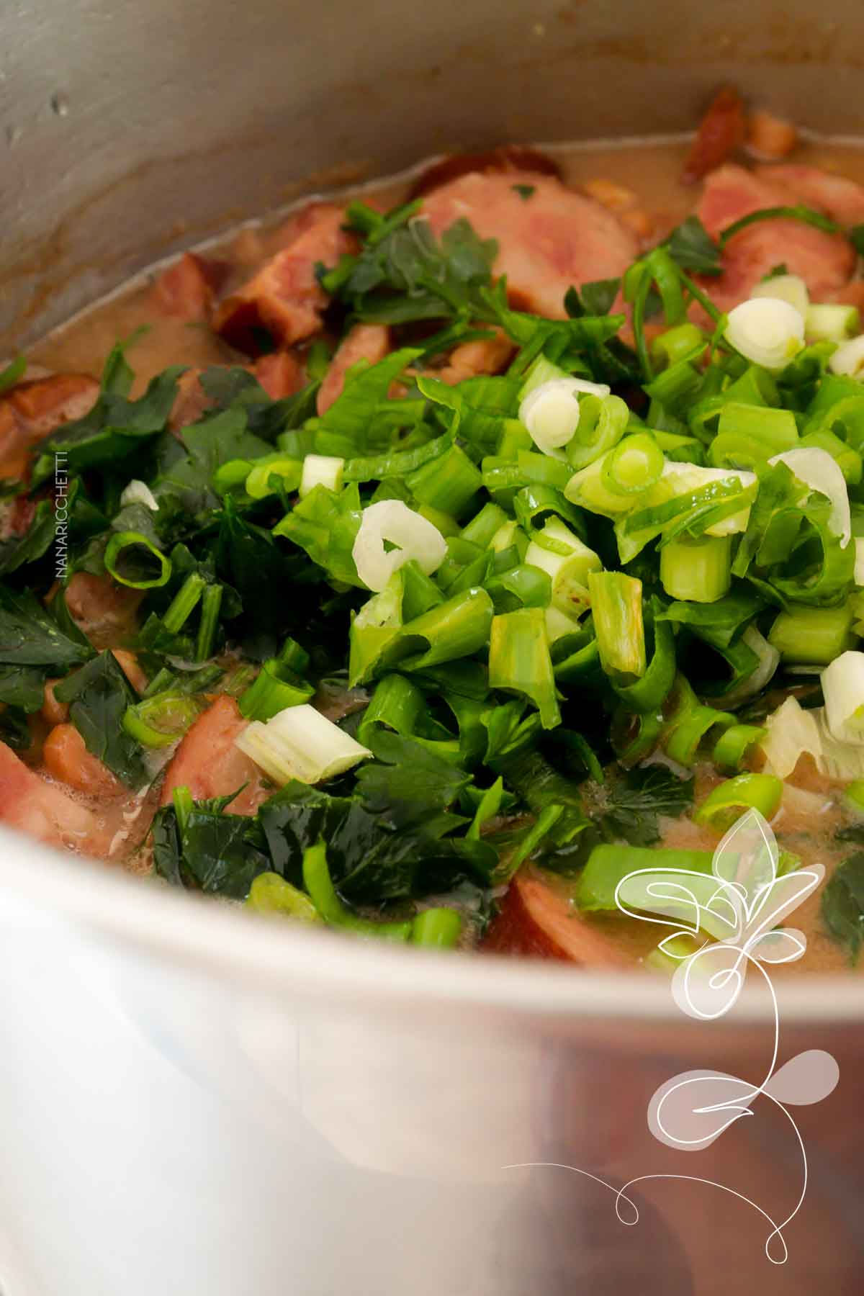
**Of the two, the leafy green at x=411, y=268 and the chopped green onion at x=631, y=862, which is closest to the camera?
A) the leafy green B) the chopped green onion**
B

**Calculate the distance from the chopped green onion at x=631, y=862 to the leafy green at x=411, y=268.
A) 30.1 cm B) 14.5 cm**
B

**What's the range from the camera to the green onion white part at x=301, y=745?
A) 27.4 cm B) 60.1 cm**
A

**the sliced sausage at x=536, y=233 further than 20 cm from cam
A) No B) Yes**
B

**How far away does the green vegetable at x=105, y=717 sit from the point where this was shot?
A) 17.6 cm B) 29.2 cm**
B

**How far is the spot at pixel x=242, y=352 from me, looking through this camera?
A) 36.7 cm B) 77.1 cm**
A

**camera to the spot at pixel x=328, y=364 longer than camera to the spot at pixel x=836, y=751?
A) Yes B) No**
A

